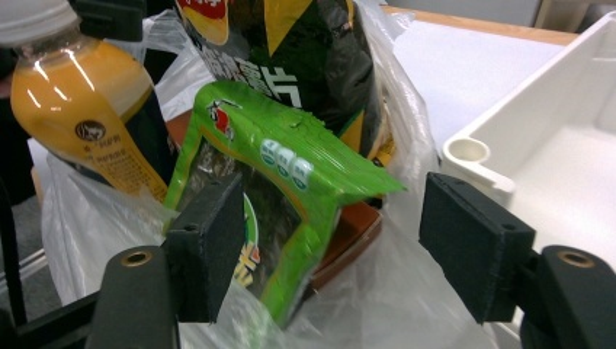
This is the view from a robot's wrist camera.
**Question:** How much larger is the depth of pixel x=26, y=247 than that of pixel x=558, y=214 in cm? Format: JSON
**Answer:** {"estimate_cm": 95}

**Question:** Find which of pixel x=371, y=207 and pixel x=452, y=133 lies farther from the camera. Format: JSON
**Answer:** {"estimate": "pixel x=452, y=133"}

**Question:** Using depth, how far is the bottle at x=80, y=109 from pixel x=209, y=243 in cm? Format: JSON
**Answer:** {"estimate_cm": 11}

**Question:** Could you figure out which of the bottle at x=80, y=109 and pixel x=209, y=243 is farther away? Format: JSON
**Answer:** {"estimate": "bottle at x=80, y=109"}

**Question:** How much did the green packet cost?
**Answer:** I can't tell the green packet's price from the photo.

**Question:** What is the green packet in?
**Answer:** The green packet is in a clear plastic bag.

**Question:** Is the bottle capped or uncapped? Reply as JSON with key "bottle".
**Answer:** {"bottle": "capped"}

